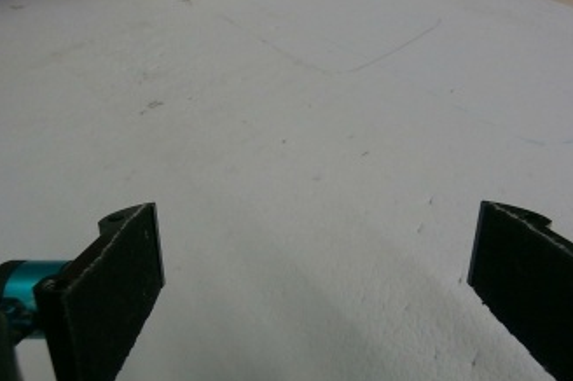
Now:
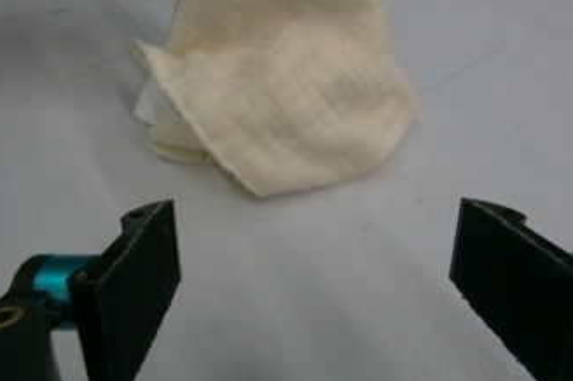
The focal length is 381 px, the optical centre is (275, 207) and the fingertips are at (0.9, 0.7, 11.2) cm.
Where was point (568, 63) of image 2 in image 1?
[504, 39]
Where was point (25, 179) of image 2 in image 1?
out of view
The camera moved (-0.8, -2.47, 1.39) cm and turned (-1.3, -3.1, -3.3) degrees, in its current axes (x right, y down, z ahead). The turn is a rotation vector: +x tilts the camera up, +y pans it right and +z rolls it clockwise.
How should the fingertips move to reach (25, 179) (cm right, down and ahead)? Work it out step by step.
Same point in image 1: out of view, so can't triangulate
Depth ~ 19.2 cm
Right of the camera = (x - centre x) * depth / focal length = (25 - 275) * 19.2 / 381 = -12.6 cm
Down from the camera = (y - centre y) * depth / focal length = (179 - 207) * 19.2 / 381 = -1.4 cm
From the fingertips = (right, down, depth) - fingertips = (-12.6, -1.4, 19.2) - (0.9, 0.7, 11.2) = (-13.5, -2.1, 8.0) cm
Would closing now pinch that exact spot? no
